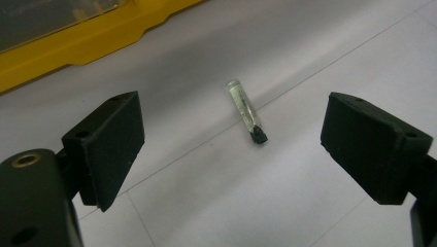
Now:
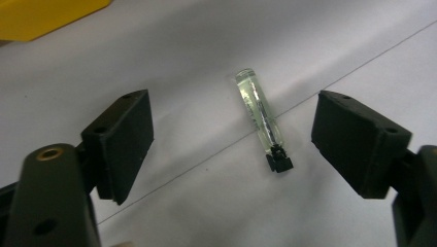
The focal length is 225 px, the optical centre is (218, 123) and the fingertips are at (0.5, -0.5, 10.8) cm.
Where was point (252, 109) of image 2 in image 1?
[239, 105]
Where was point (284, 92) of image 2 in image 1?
[263, 92]
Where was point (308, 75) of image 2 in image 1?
[281, 80]
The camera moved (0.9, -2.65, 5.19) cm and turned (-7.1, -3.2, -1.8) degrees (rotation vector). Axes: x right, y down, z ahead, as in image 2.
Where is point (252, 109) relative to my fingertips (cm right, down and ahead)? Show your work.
Match in image 1: (239, 105)
Lens distortion: small
With the camera's turn undone = (239, 105) rotated by (7.1, 3.2, 1.8) degrees = (253, 77)
Shift in y = 77 - 109 = -32 px
Pixels from centre = 77 - 123 = -46 px
Depth = (focal length · move down - pixels from centre · move ahead) / shift = (225 · (-2.65) - (-46) · 5.19) / (-32) = (-596.25 - (-238.74)) / (-32) = -357.51 / (-32) = 11.2 cm
Right of the camera = (x - centre x) · depth / focal length = (252 - 218) · 11.2 / 225 = 1.7 cm
Down from the camera = (y - centre y) · depth / focal length = (109 - 123) · 11.2 / 225 = -0.7 cm
Offset = (right, down, depth) - fingertips = (1.7, -0.7, 11.2) - (0.5, -0.5, 10.8) = (1.2, -0.2, 0.4) cm
Would the fingertips close on that exact spot? yes
